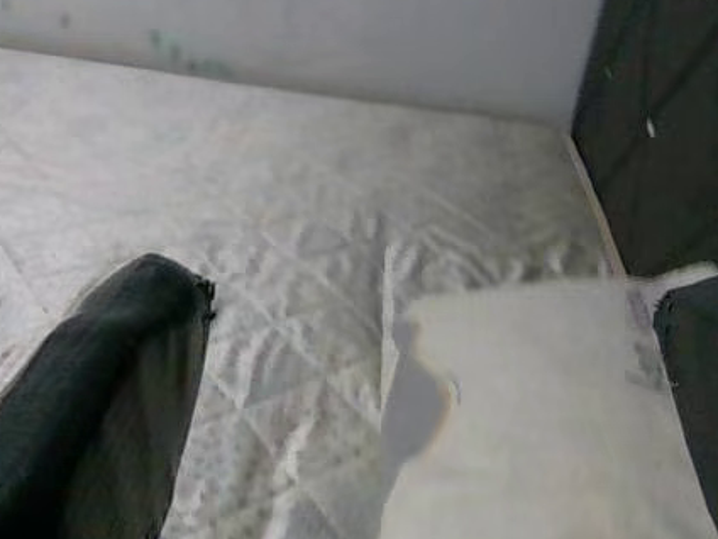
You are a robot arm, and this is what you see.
Q: Does point (126, 107) sit beyond the 50cm mark from the camera?
A: Yes
Q: Does point (370, 107) sit beyond the 80cm mark from the camera?
A: Yes
Q: Does point (497, 341) sit beyond the 27cm mark from the camera?
A: Yes
Q: Does point (678, 300) sit beyond the 4.7cm mark from the camera?
A: Yes
Q: Does point (634, 250) sit beyond the 40cm mark from the camera?
A: Yes
Q: Does point (525, 492) sit beyond the 17cm mark from the camera?
A: Yes
